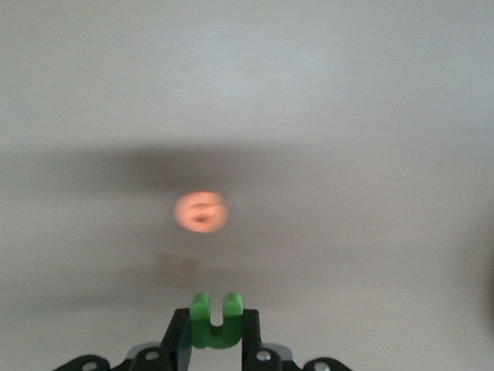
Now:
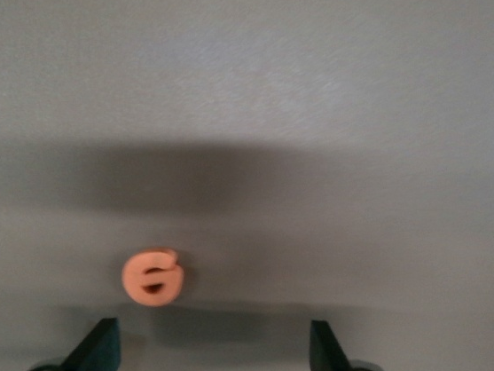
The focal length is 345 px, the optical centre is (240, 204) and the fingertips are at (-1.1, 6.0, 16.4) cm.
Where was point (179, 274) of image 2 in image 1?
[223, 208]
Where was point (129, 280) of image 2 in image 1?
[180, 215]
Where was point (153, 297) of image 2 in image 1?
[201, 225]
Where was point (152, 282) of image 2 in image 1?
[199, 214]
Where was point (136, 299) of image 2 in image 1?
[187, 228]
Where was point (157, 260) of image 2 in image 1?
[201, 197]
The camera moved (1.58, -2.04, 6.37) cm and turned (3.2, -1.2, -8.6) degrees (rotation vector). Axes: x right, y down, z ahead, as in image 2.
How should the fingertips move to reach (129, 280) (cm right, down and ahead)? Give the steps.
In image 1: (180, 215)
Lens distortion: small
With the camera's turn undone = (180, 215) rotated by (-3.2, 1.2, 8.6) degrees = (185, 226)
Disparity in x = 185 - 129 = 56 px
Pixels from centre = 185 - 240 = -55 px
Depth = (focal length * move right - pixels from centre * move ahead) / disparity = (345 * 1.58 - (-55) * 6.37) / 56 = (545.1 - (-350.35)) / 56 = 895.45 / 56 = 16.0 cm
Right of the camera = (x - centre x) * depth / focal length = (129 - 240) * 16.0 / 345 = -5.1 cm
Down from the camera = (y - centre y) * depth / focal length = (280 - 204) * 16.0 / 345 = 3.5 cm
Offset = (right, down, depth) - fingertips = (-5.1, 3.5, 16.0) - (-1.1, 6.0, 16.4) = (-4.0, -2.5, -0.4) cm
Between the fingers? no
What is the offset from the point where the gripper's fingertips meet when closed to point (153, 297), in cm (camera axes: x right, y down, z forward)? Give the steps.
In image 1: (201, 225)
Lens distortion: small
With the camera's turn undone = (201, 225) rotated by (-3.2, 1.2, 8.6) degrees = (204, 239)
Disparity in y = 239 - 297 = -58 px
Pixels from centre = 239 - 204 = 35 px
Depth = (focal length * move down - pixels from centre * move ahead) / disparity = (345 * (-2.04) - 35 * 6.37) / (-58) = (-703.8 - 222.95) / (-58) = -926.75 / (-58) = 16.0 cm
Right of the camera = (x - centre x) * depth / focal length = (153 - 240) * 16.0 / 345 = -4.0 cm
Down from the camera = (y - centre y) * depth / focal length = (297 - 204) * 16.0 / 345 = 4.3 cm
Offset = (right, down, depth) - fingertips = (-4.0, 4.3, 16.0) - (-1.1, 6.0, 16.4) = (-2.9, -1.7, -0.4) cm
Between the fingers? maybe
